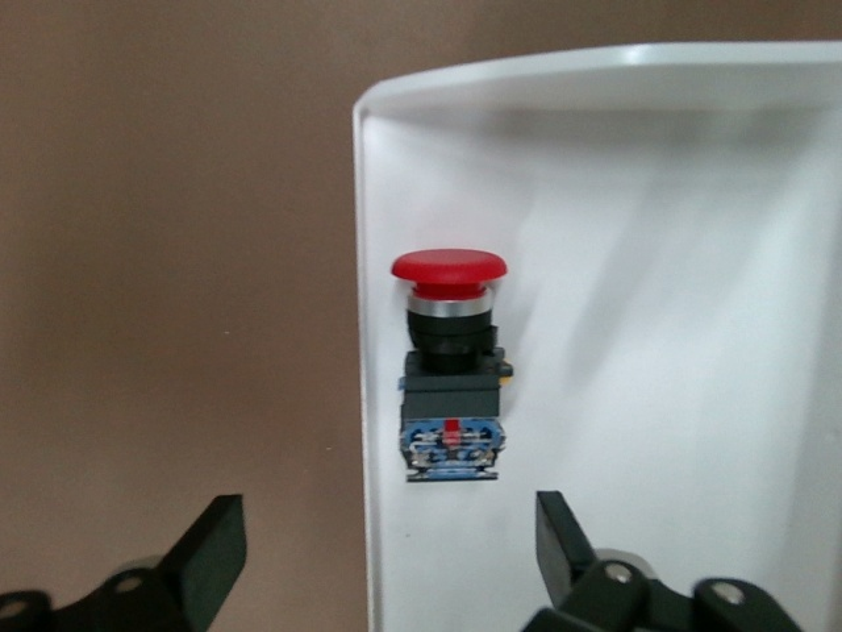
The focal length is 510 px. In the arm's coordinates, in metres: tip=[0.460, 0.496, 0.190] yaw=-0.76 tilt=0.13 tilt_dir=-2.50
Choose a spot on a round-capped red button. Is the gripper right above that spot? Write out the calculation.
Round-capped red button: pixel (449, 362)
Where the gripper would land: (398, 440)
Gap right in the image ≈ 0.020 m
Gap up in the image ≈ 0.033 m
Image right, in the arm's axes = (cos(yaw), sin(yaw)) = (cos(-0.76), sin(-0.76)) = (0.725, -0.689)
Image up, in the arm's axes = (-sin(yaw), cos(yaw)) = (0.689, 0.725)
Move = gap right × image right + gap up × image up = 0.020 × (0.725, -0.689) + 0.033 × (0.689, 0.725) = (0.037, 0.010) m
New position = tip + move = (0.460, 0.496) + (0.037, 0.010) = (0.497, 0.506) m
Distance to move = √(0.037² + 0.010²) = 0.038 m
Lined up (within 0.02 m)? 0.038 ≥ 0.02, so no
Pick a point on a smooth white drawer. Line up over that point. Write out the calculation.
Smooth white drawer: pixel (657, 263)
Where the gripper would land: (398, 440)
Gap right in the image ≈ 0.111 m
Gap up in the image ≈ 0.067 m
Image right, in the arm's axes = (cos(yaw), sin(yaw)) = (cos(-0.76), sin(-0.76)) = (0.725, -0.689)
Image up, in the arm's axes = (-sin(yaw), cos(yaw)) = (0.689, 0.725)
Move = gap right × image right + gap up × image up = 0.111 × (0.725, -0.689) + 0.067 × (0.689, 0.725) = (0.127, -0.028) m
New position = tip + move = (0.460, 0.496) + (0.127, -0.028) = (0.587, 0.468) m
Distance to move = √(0.127² + (-0.028)²) = 0.130 m
Lined up before the move (within 0.02 m)? 0.130 ≥ 0.02, so no
